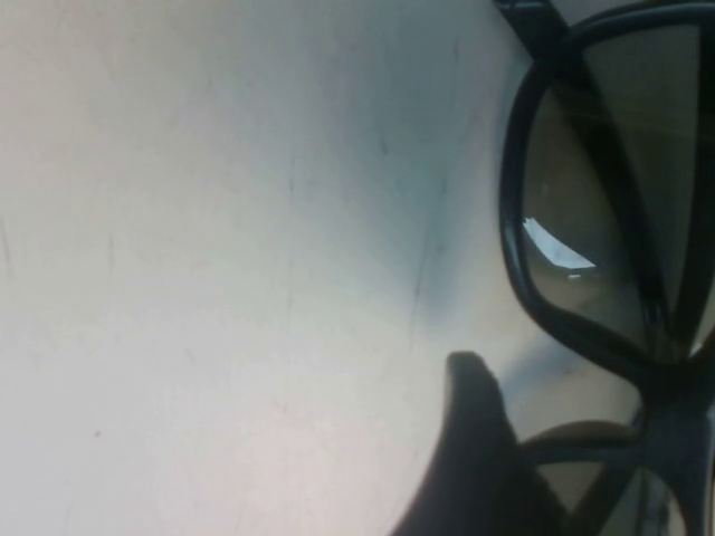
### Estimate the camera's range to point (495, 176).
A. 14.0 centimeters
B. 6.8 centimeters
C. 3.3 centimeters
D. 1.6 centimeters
A.

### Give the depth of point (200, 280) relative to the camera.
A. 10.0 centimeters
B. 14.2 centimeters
B.

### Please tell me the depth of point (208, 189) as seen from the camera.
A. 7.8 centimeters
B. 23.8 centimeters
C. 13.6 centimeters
C.

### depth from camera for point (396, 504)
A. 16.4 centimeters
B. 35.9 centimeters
A.

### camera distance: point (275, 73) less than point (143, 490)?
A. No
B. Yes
B.

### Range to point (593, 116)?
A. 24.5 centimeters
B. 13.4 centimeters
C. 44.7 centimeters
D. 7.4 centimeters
B.

